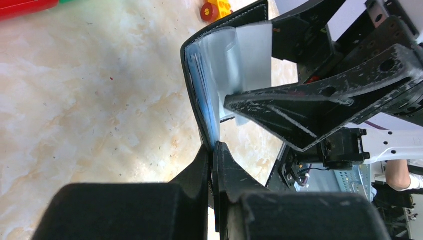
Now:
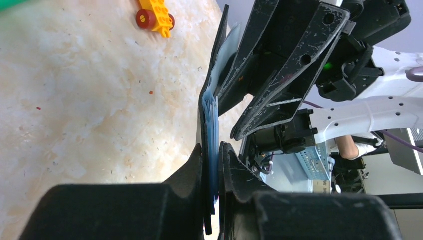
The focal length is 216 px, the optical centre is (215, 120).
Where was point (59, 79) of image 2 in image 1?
[130, 56]
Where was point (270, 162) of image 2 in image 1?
[306, 175]
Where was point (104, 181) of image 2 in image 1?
[152, 155]
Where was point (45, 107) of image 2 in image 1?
[116, 78]
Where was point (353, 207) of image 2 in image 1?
on the gripper
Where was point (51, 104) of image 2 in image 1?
[121, 76]
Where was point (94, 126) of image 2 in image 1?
[151, 103]
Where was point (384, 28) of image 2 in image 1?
out of view
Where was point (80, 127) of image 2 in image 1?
[140, 102]
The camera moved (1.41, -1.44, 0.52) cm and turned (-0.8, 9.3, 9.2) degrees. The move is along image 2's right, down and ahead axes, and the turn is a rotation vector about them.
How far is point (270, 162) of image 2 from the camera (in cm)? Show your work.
In image 1: (306, 175)
Lens distortion: small
Corrected for the turn = (306, 175) rotated by (0.8, -9.3, -9.2) degrees = (274, 157)
Parallax in y = 157 − 162 = -5 px, too small to triangulate
Estimated depth ≈ 59.6 cm
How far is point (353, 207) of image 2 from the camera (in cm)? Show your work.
In image 1: it moves with the camera, so can't triangulate
Estimated depth ≈ 3.3 cm
